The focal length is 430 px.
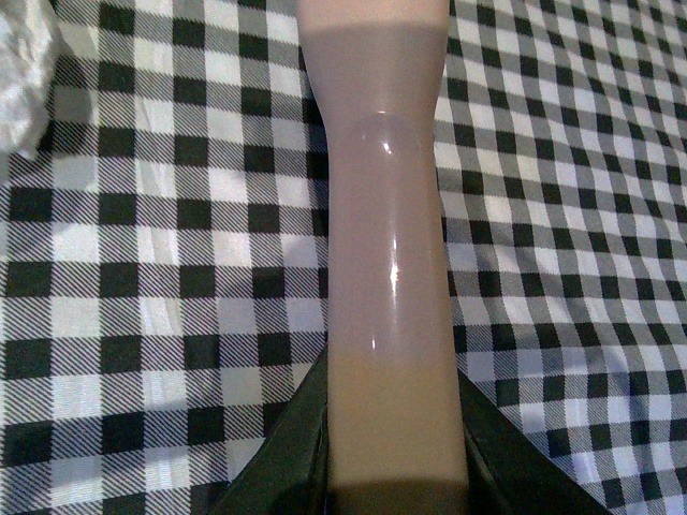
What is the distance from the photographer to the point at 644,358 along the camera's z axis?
0.18 meters

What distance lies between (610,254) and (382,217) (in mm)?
155

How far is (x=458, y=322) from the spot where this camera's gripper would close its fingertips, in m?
0.06

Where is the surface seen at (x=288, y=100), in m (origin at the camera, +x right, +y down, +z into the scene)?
(-0.019, -0.055, 0.145)

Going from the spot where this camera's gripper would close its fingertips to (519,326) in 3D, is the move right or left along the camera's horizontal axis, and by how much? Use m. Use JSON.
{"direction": "right", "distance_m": 0.059}

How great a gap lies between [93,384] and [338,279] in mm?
75

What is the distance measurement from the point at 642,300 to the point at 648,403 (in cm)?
4.4

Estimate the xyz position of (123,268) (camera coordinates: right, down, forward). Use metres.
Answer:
(-0.060, 0.002, 0.116)

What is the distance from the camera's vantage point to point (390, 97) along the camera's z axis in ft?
0.28

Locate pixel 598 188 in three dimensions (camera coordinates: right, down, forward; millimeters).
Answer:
(117, -34, 195)

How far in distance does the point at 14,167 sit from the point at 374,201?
0.10 metres

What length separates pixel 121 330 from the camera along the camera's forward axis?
0.371 ft

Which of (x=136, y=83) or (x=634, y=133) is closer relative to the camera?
(x=136, y=83)

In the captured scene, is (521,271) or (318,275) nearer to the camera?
(318,275)

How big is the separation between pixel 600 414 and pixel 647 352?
39 mm

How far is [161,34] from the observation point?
133 mm

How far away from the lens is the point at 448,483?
0.07m

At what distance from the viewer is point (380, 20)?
8.7cm

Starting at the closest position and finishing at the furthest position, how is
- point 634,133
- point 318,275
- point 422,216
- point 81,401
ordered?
point 422,216, point 81,401, point 318,275, point 634,133

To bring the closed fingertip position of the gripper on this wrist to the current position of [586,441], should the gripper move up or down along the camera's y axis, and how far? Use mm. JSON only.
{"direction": "down", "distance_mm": 46}

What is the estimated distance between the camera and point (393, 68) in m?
0.09

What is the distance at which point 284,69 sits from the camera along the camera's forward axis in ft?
0.48

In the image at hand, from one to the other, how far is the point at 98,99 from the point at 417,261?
10.7 centimetres

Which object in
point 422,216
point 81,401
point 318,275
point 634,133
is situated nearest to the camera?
point 422,216

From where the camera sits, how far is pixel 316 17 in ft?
0.31

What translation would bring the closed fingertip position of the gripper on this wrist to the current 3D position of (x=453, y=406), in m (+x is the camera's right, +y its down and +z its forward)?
(0.011, 0.002, -0.027)

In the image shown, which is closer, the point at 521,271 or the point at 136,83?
the point at 136,83
